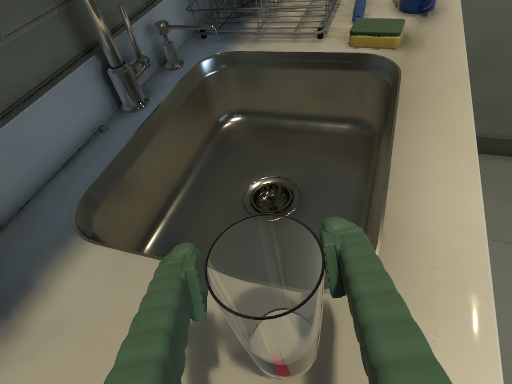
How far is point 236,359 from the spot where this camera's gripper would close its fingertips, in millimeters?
141

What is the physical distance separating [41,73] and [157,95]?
0.200 m

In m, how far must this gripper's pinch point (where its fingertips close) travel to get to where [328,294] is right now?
0.148

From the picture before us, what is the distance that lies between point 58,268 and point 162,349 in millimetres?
364

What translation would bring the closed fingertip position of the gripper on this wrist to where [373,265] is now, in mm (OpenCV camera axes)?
(49, -13, -73)

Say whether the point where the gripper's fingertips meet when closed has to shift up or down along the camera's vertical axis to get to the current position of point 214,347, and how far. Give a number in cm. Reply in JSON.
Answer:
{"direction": "down", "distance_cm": 10.2}

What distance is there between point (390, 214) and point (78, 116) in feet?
1.669

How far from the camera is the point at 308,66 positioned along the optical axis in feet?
2.348

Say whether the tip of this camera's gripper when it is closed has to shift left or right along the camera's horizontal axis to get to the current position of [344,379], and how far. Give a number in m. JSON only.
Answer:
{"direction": "right", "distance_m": 0.071}

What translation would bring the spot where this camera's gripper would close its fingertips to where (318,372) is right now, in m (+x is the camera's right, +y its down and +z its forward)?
(0.050, 0.111, 0.071)

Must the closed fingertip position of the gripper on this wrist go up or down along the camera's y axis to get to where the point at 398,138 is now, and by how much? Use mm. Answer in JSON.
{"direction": "up", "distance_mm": 122}

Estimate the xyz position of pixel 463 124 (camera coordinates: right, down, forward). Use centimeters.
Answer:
(29.4, -9.6, 48.9)

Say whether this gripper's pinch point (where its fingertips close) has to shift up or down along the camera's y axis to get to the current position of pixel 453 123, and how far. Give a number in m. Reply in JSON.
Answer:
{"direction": "up", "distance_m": 0.144}

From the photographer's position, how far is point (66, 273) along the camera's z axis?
41.2cm

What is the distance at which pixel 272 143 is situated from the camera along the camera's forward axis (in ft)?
2.558

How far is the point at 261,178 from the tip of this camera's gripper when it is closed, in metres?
0.486

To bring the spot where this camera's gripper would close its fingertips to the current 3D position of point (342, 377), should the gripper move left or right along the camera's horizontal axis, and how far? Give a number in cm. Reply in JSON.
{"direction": "right", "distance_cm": 6.9}

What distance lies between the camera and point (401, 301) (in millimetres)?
121

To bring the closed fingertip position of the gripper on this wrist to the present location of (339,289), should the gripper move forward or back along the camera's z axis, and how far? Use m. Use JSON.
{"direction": "back", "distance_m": 0.035}

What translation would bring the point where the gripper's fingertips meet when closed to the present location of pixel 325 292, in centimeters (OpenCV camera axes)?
(6.5, 5.5, 11.9)
